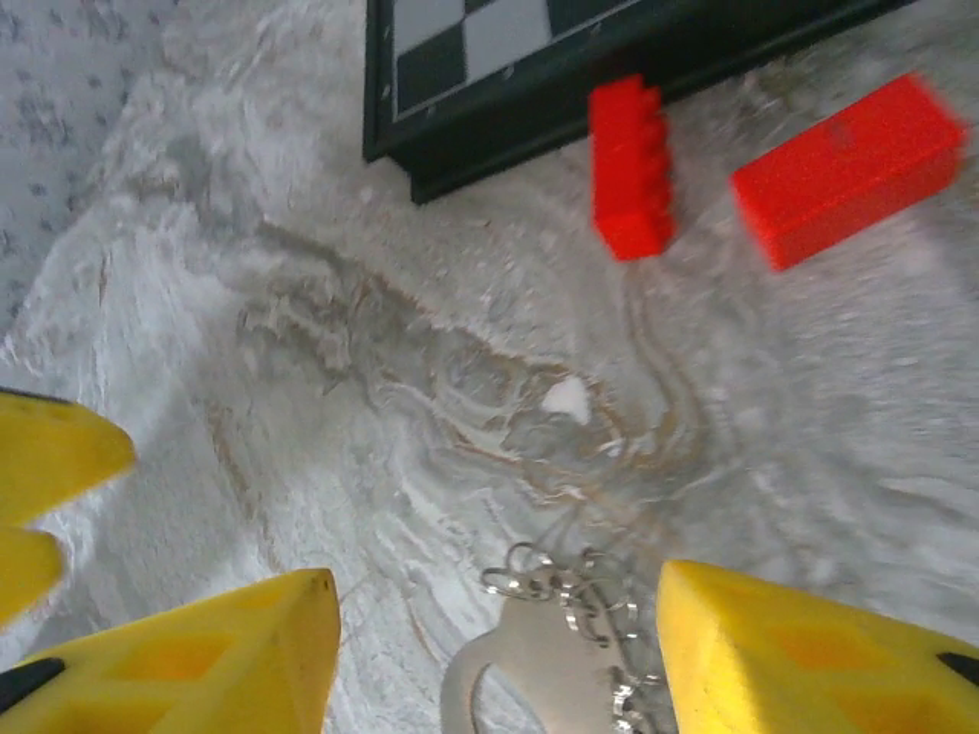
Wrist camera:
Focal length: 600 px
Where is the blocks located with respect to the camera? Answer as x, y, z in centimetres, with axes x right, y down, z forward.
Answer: (5.2, -7.4, 22.1)
